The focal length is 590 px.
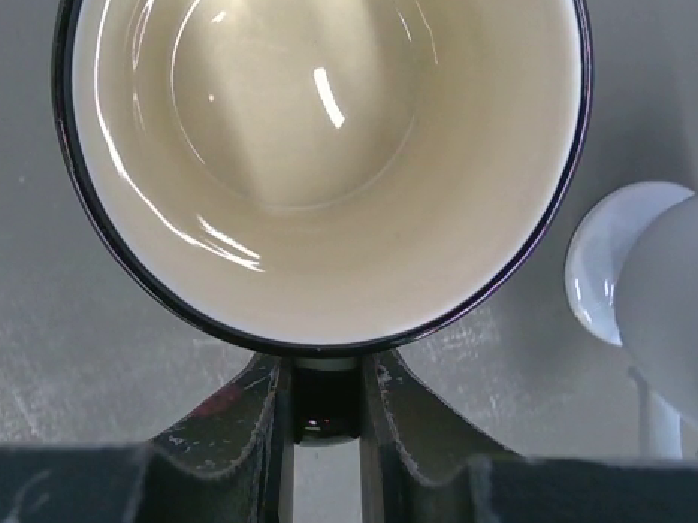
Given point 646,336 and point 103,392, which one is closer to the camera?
point 646,336

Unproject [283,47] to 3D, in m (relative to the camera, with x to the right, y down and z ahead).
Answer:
(-0.014, -0.046, 0.124)

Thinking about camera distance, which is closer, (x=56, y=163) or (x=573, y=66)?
(x=573, y=66)

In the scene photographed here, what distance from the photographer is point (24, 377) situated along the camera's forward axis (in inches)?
8.02

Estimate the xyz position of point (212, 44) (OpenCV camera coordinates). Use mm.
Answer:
(-28, -45, 120)

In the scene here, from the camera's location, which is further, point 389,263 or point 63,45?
point 389,263

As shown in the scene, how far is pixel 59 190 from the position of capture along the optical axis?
192 millimetres

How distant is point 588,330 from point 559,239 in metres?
0.04

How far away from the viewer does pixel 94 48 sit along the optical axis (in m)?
0.09

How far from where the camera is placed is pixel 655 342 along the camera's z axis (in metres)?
0.16

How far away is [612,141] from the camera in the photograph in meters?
0.22

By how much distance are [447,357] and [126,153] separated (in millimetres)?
155

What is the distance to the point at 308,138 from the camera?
13.0 cm

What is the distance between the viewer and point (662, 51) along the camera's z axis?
21.1 centimetres

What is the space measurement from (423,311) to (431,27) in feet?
0.19

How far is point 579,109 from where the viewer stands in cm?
10.3

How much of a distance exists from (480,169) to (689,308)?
0.242ft

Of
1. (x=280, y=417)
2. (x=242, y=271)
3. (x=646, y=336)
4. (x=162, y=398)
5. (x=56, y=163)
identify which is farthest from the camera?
(x=162, y=398)

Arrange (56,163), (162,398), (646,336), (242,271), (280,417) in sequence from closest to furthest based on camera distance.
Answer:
(280,417) < (242,271) < (646,336) < (56,163) < (162,398)

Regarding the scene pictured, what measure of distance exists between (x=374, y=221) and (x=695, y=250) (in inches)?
3.56

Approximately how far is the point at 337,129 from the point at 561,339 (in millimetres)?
145

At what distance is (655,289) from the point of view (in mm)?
164

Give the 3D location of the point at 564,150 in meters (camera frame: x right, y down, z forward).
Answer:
(0.039, -0.020, 0.105)
